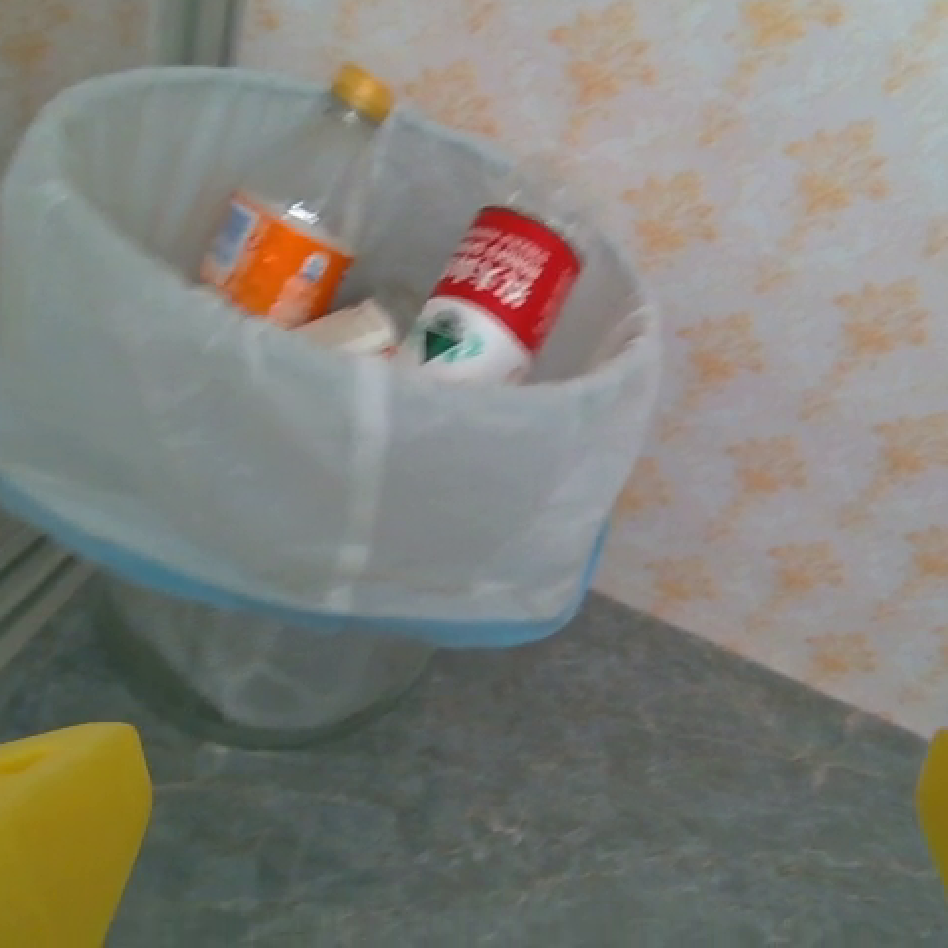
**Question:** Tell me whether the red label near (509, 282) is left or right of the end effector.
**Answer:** Left.

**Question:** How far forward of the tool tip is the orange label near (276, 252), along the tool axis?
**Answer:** Approx. 0.326 m.

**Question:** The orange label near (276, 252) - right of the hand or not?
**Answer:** No.

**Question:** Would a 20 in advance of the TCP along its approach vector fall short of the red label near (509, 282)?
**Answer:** No.

